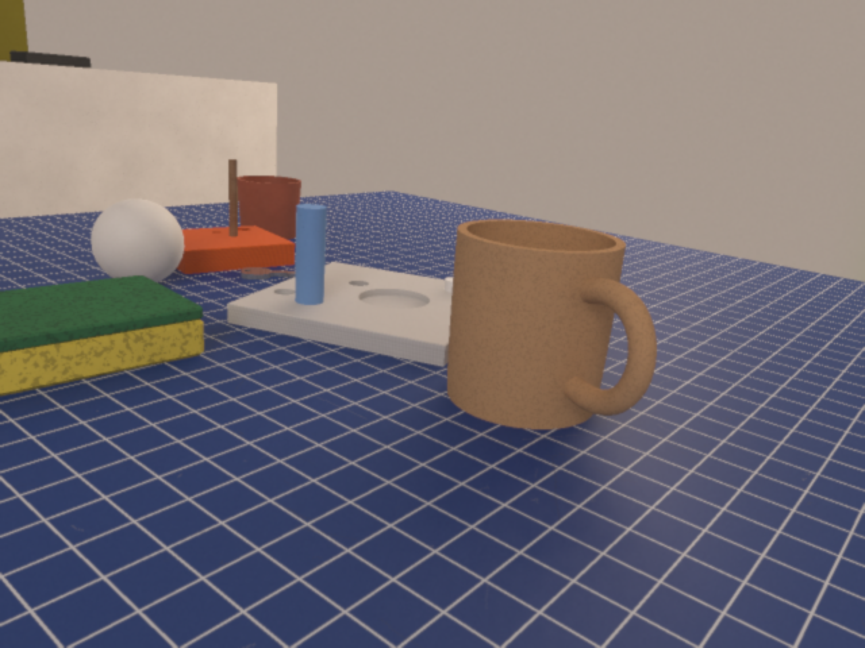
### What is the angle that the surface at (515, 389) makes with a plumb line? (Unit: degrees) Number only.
2

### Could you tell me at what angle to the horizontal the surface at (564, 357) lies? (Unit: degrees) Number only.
89

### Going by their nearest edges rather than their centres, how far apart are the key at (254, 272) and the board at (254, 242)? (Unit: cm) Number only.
1.0

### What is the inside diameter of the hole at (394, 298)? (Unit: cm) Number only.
4.2

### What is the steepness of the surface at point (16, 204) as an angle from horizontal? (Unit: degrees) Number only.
90

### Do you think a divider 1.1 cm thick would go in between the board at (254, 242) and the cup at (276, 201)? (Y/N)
Y

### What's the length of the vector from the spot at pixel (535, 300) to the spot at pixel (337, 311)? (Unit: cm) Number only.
14.6

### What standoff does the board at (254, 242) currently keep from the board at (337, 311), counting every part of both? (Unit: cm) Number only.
4.3

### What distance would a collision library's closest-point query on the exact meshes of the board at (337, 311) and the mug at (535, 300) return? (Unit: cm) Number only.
1.1

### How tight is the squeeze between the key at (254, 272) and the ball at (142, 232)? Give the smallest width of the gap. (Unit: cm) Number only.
4.1

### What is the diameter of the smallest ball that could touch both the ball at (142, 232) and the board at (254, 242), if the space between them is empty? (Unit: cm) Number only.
1.1

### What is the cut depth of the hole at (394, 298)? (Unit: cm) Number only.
0.4

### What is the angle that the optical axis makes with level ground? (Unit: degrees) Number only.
18

